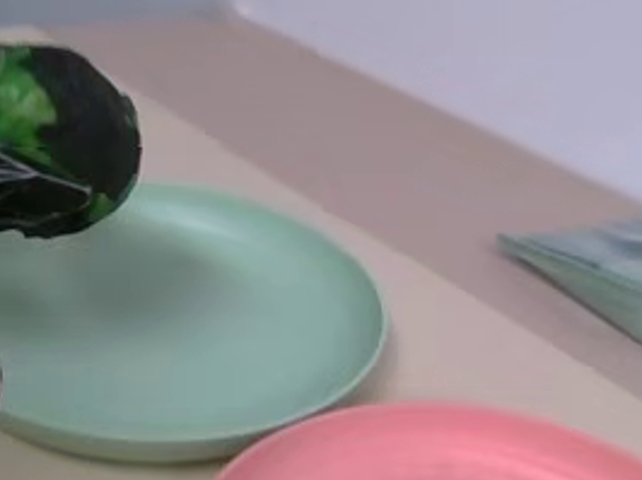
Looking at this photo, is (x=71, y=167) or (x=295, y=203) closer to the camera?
(x=71, y=167)

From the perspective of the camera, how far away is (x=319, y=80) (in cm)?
73.9

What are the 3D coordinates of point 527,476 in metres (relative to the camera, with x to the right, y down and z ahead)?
(0.072, 0.084, 0.338)

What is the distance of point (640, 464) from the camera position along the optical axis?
0.332 meters

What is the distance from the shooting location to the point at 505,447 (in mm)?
346

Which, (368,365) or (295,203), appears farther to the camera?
(295,203)

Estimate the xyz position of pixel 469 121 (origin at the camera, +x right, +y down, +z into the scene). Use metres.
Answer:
(0.102, -0.081, 0.686)

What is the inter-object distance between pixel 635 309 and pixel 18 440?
0.294 metres

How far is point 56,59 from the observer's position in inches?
12.11

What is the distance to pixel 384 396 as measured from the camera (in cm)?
38.0

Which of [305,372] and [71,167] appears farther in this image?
[305,372]

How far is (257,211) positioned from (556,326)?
0.153 meters

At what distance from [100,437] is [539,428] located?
0.518 ft

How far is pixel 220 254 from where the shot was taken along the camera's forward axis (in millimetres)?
458

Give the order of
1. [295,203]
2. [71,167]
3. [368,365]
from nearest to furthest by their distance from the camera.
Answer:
[71,167], [368,365], [295,203]

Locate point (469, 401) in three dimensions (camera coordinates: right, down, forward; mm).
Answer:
(59, 65, 387)

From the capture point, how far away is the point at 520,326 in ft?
1.481

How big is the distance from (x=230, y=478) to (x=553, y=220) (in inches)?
12.55

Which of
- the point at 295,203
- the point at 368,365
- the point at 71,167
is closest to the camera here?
the point at 71,167

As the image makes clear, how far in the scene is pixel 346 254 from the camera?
0.453m

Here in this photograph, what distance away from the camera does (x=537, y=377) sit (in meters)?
0.412

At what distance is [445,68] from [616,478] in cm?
40.6

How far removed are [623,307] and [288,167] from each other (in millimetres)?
216
